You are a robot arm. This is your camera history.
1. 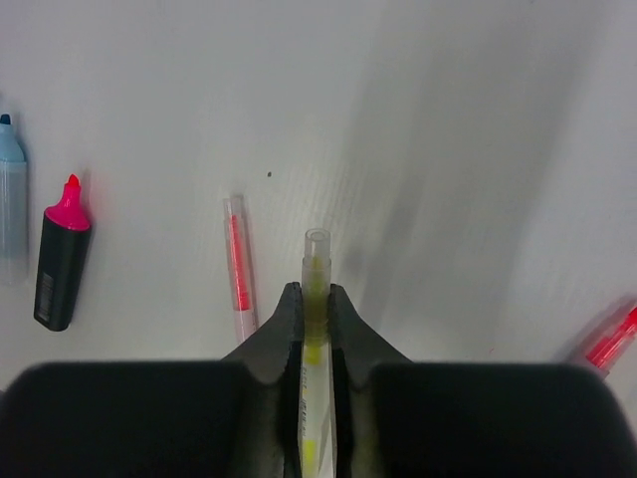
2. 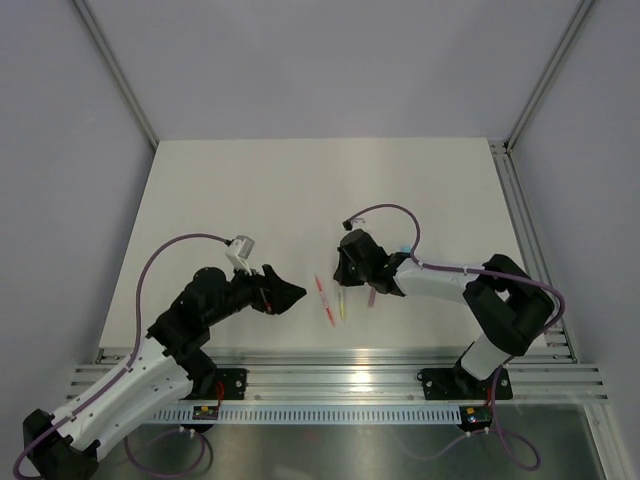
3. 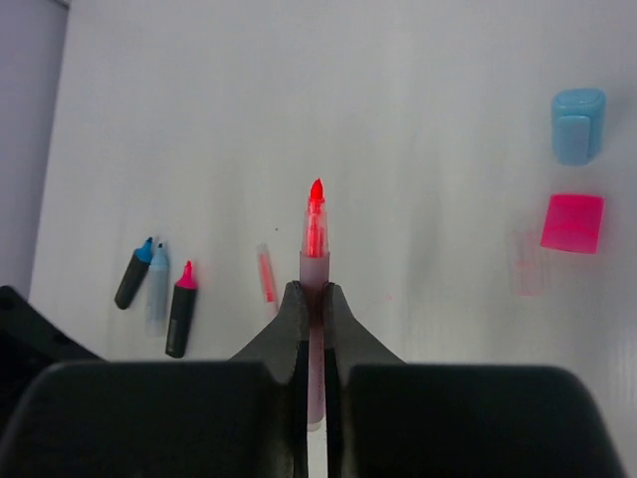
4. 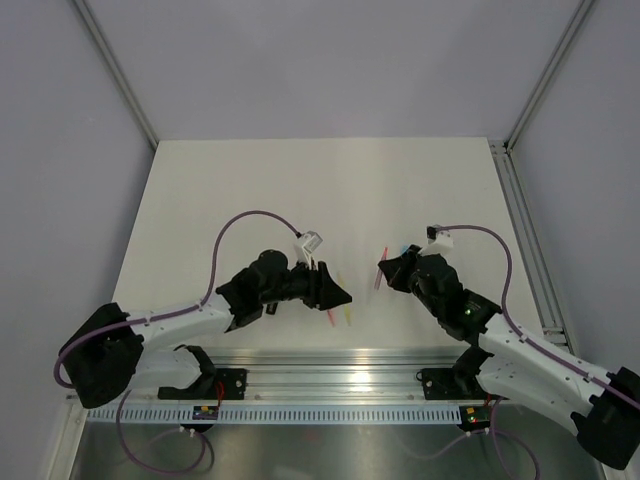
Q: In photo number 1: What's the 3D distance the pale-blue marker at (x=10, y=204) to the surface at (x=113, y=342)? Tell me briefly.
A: ~102 mm
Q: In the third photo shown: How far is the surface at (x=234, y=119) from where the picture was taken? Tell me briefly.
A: Somewhere near 403 mm.
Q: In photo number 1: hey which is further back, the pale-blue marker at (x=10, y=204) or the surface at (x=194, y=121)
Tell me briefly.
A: Looks like the pale-blue marker at (x=10, y=204).
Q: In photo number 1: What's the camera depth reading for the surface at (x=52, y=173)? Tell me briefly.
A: Estimated at 224 mm.
